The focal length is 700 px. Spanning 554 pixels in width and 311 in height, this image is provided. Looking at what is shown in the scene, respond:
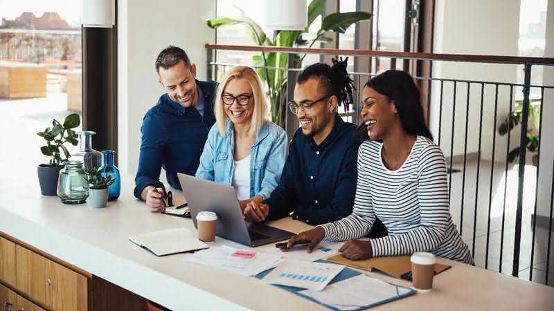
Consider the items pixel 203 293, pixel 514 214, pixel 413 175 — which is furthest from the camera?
pixel 514 214

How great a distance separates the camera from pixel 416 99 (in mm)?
2293

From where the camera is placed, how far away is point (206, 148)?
114 inches

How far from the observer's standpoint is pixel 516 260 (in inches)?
138

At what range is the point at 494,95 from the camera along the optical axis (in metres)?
7.54

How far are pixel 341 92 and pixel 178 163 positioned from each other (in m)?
0.91

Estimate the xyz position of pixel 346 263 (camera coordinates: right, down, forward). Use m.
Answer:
(0.20, 0.31, 1.98)

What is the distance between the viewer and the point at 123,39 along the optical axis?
471 cm

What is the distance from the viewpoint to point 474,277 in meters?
1.89

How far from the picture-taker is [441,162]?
2.18m

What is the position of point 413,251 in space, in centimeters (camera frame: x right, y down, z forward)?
(40, 28, 207)

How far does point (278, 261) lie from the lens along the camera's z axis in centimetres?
200

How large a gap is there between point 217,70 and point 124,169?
3.40 ft

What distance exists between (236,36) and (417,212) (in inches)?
152

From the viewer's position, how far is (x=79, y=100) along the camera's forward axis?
479 cm

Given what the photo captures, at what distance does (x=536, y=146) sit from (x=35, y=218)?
17.9ft

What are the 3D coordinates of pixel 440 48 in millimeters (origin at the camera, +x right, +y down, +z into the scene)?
(1709, -1121, 7328)

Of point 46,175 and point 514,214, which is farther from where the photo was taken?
point 514,214

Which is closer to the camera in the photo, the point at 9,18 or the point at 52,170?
the point at 52,170

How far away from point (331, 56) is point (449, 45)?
1.65 metres

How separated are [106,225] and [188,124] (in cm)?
86

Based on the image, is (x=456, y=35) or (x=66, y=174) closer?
(x=66, y=174)

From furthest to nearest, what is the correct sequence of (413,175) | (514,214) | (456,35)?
1. (456,35)
2. (514,214)
3. (413,175)
